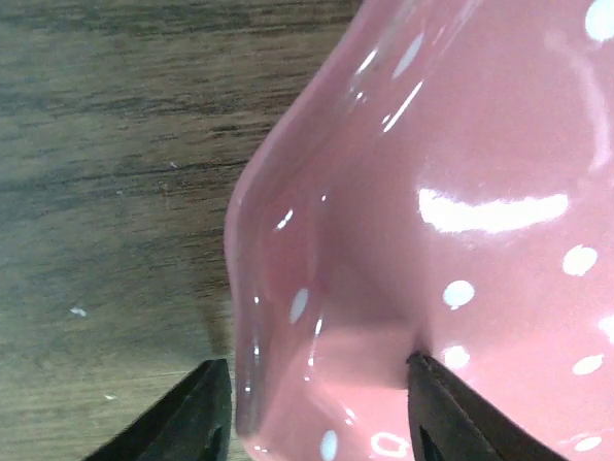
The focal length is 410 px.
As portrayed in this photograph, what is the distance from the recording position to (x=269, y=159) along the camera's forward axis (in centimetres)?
7.0

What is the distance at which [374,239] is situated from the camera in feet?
0.253

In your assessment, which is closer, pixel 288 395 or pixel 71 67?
pixel 71 67

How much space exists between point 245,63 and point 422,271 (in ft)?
0.166

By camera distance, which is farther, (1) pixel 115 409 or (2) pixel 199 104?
(1) pixel 115 409

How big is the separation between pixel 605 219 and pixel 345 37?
60 mm

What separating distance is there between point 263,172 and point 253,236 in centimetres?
1.2

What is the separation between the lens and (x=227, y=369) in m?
0.092

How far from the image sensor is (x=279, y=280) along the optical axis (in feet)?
0.258

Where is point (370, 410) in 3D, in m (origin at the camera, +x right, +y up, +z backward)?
(0.016, -0.045, -0.100)

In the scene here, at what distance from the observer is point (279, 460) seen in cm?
9.2

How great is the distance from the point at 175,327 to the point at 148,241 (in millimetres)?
24

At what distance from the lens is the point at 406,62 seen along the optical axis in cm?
6.2

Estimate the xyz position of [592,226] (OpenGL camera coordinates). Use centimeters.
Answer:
(5.6, 0.1, -7.7)

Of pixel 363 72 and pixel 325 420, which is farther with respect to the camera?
pixel 325 420

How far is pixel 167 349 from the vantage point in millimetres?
97

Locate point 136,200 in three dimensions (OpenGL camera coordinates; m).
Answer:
(-0.032, 0.006, -0.076)

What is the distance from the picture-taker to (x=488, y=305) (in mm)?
85

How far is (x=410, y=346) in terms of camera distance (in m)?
0.090

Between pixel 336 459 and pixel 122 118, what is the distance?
0.298 ft
